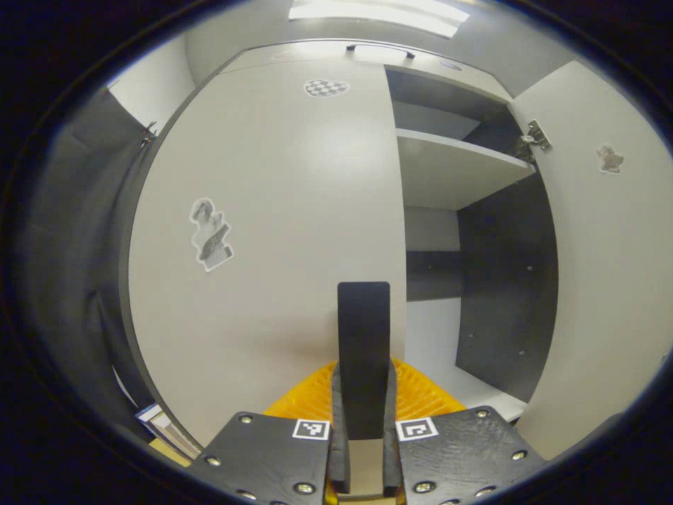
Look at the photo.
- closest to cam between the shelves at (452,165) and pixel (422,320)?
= shelves at (452,165)
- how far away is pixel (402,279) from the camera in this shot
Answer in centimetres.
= 15.4
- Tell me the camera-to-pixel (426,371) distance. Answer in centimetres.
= 44.4
